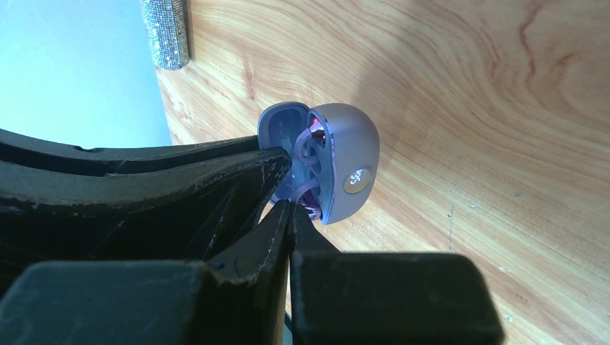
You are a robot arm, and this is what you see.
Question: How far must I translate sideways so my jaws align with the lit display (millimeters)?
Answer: 31 millimetres to the right, roughly.

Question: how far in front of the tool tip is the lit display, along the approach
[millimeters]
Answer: About 6 millimetres along the axis.

